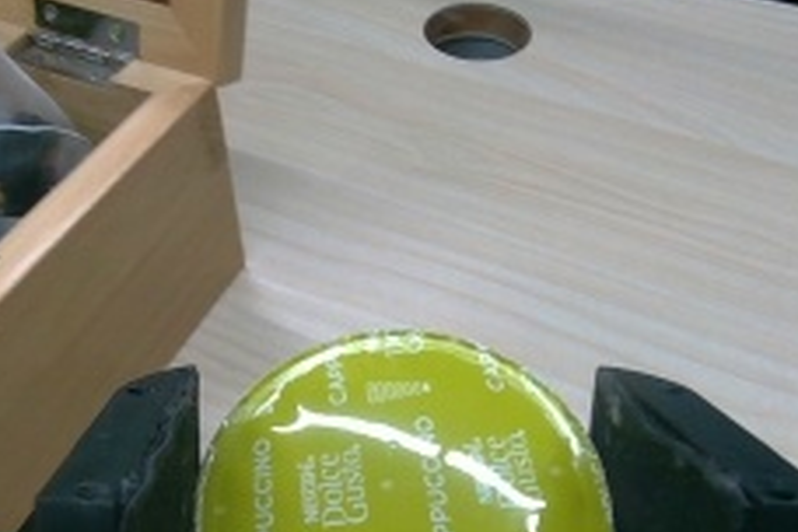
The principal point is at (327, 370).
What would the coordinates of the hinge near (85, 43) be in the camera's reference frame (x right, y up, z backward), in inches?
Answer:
(-2.8, 3.8, -8.9)
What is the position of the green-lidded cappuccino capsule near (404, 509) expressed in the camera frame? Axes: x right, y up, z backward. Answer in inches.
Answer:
(0.3, -0.6, -3.2)
